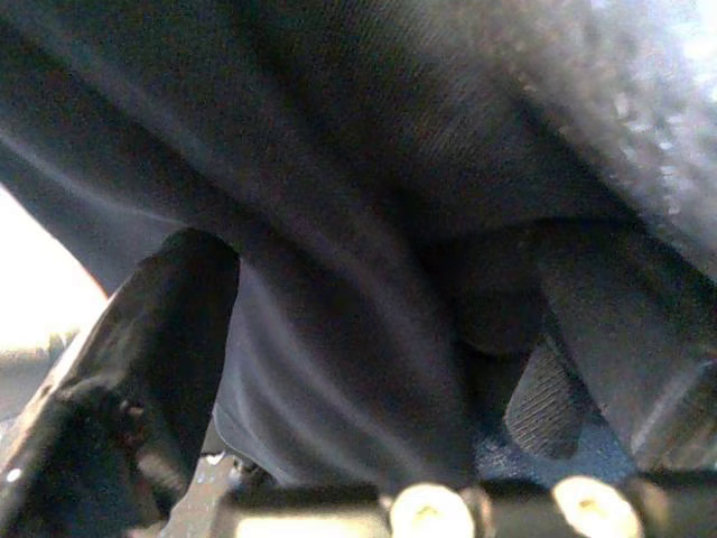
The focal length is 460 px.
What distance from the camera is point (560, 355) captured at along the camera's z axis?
0.326 feet

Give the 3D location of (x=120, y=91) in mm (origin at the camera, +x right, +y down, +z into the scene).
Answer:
(-37, -27, 70)

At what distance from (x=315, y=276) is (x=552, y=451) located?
0.078 metres

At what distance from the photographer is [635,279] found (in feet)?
0.228

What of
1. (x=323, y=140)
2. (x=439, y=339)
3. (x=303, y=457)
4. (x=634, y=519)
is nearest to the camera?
(x=634, y=519)

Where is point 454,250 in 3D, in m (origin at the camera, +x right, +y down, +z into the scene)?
(0.020, -0.003, 0.096)

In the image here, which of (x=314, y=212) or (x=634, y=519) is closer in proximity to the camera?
(x=634, y=519)

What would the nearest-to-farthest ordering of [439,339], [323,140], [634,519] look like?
[634,519]
[323,140]
[439,339]

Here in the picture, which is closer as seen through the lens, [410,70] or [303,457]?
[410,70]

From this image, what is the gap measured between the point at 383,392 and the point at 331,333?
2.3 centimetres

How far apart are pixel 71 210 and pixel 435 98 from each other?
0.090 m

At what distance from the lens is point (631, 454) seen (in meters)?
0.068

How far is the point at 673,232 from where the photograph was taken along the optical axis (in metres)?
0.072

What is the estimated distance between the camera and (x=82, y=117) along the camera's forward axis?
74 mm

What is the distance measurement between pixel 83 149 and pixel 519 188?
0.076 metres

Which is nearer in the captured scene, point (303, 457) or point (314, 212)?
point (314, 212)

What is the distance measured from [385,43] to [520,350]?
0.075 m

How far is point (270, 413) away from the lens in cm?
13.9

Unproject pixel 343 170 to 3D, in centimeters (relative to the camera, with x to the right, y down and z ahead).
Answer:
(-0.3, -1.6, 7.9)

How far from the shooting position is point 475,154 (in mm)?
78

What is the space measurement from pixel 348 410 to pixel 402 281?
4.4cm

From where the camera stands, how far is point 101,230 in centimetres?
11.2

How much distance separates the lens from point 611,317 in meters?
0.071
